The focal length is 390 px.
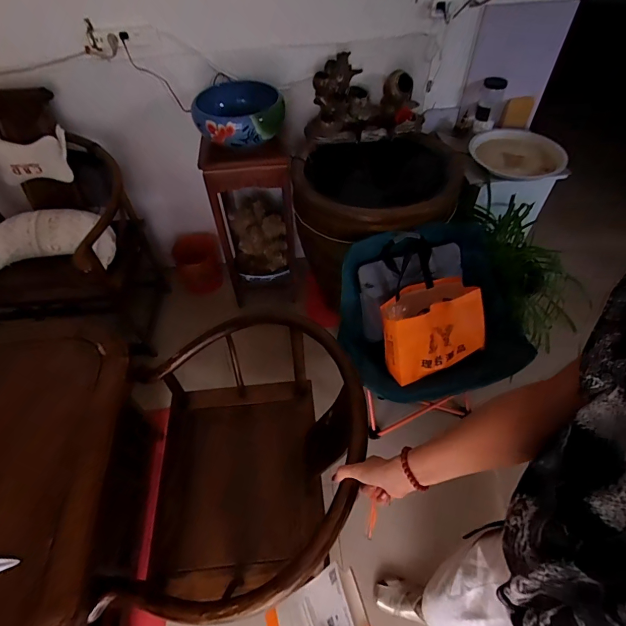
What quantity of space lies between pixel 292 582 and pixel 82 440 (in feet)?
1.813

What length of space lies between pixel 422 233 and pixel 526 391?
3.054ft

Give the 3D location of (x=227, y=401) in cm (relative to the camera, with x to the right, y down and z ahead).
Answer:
(-26.6, 27.6, 120.7)

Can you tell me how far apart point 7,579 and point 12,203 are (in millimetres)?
1863

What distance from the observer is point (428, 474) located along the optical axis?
0.557m

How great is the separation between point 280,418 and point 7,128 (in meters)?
1.533

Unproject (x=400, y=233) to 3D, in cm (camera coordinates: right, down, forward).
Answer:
(29.7, -26.9, 131.3)

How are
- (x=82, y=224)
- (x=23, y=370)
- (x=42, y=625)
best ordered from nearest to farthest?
(x=42, y=625)
(x=23, y=370)
(x=82, y=224)

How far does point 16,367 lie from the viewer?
3.149 ft

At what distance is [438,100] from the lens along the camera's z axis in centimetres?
166.5

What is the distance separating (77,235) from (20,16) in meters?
0.789

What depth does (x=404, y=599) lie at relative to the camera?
46.56 inches

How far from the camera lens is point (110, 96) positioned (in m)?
1.703

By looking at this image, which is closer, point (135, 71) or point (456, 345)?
point (456, 345)

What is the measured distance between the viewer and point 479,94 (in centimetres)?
152.2

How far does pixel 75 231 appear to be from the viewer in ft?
5.340

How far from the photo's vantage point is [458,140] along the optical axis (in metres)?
1.732

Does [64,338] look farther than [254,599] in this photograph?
Yes

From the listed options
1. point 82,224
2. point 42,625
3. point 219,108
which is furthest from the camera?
point 82,224

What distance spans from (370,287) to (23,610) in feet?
3.719

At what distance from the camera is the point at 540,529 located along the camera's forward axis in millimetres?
315

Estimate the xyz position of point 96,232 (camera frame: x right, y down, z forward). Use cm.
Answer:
(-78.4, -29.2, 139.9)
